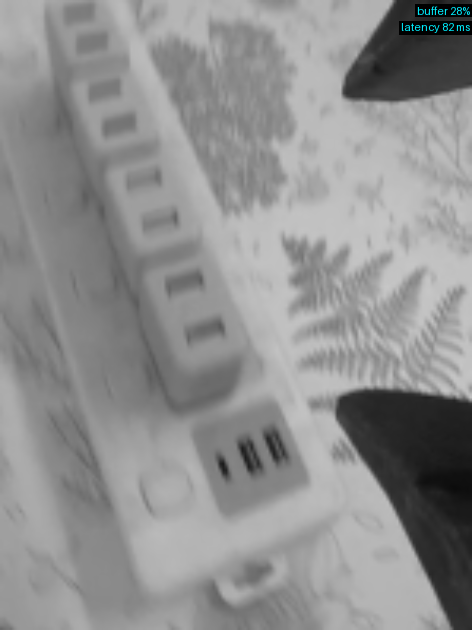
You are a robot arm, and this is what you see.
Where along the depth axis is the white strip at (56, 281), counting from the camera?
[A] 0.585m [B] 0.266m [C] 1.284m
[B]
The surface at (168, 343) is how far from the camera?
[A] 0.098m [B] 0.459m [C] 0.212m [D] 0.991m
[C]
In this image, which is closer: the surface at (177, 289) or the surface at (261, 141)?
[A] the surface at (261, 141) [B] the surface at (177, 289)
[B]
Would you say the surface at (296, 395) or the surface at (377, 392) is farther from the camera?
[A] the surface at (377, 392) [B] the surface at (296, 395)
[B]
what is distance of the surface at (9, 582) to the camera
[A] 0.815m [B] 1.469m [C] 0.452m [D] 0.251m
[D]
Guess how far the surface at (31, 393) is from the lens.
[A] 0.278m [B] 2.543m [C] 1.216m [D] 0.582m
[A]
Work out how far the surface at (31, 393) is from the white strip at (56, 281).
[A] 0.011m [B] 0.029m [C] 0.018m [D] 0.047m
[D]
